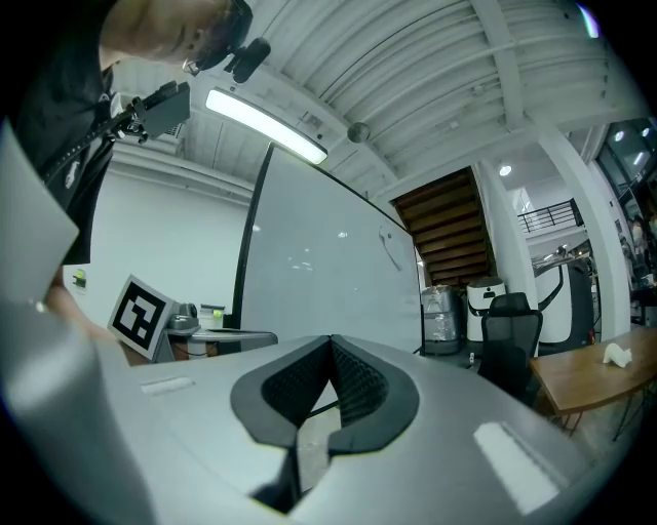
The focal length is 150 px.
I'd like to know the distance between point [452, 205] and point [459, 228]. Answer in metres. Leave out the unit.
0.38
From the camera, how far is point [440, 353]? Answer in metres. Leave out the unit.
1.74
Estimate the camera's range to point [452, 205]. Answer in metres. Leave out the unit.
1.86
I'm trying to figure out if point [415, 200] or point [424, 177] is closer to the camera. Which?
point [424, 177]
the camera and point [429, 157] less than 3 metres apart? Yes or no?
yes
